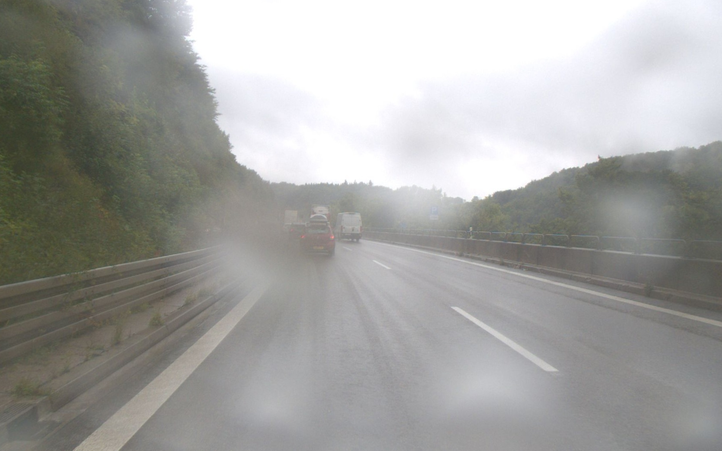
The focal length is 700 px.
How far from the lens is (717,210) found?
24.1 metres

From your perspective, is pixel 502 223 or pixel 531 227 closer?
pixel 531 227

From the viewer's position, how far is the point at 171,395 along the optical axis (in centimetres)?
619

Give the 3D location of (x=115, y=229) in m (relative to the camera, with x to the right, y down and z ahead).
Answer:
(-5.61, 0.08, 15.83)

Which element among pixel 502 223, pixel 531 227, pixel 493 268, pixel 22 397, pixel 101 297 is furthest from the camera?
pixel 502 223

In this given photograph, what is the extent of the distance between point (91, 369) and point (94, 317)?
0.55 meters

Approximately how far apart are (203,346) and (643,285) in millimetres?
12046

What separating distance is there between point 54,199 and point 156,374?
7009mm

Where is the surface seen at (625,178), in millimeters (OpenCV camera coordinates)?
(16209, -2756, 42750)

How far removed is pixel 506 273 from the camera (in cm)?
2341

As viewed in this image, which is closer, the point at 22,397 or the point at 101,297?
the point at 22,397

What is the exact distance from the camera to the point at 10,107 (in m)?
13.5

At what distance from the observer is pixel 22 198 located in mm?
11907

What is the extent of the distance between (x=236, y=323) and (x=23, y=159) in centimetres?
618

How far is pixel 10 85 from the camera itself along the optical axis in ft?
45.8

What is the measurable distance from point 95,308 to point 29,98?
678cm

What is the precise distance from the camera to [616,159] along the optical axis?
44.1 meters

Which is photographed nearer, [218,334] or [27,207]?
[218,334]

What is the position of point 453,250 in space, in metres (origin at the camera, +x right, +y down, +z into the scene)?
(5.34, 1.36, 40.37)

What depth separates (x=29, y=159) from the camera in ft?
45.4

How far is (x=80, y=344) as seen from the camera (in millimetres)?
7725

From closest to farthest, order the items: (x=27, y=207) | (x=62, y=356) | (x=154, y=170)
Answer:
1. (x=62, y=356)
2. (x=27, y=207)
3. (x=154, y=170)

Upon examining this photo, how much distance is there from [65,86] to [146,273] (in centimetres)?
925
